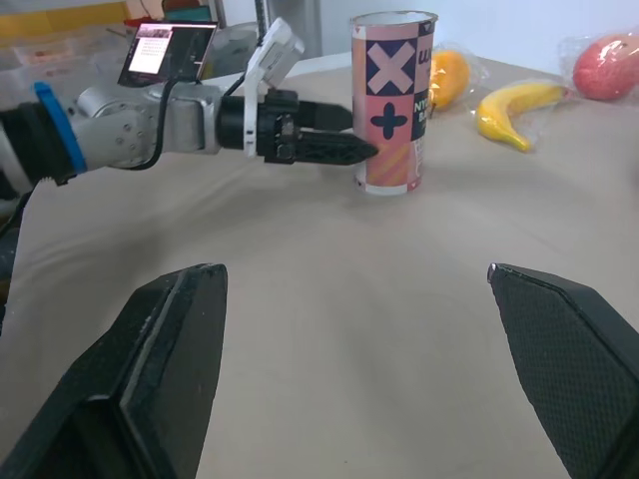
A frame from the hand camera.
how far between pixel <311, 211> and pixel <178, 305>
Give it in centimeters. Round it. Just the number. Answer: 28
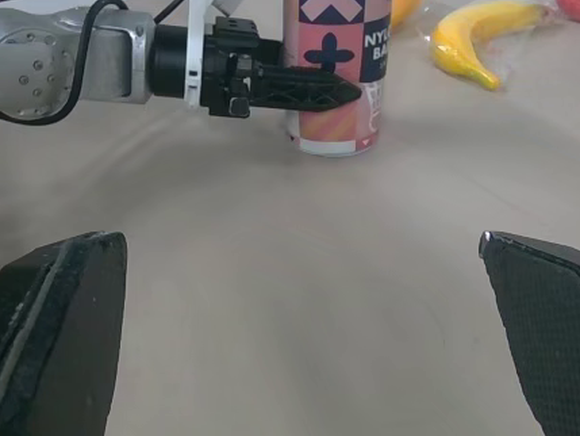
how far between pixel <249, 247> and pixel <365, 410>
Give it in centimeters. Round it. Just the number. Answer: 11
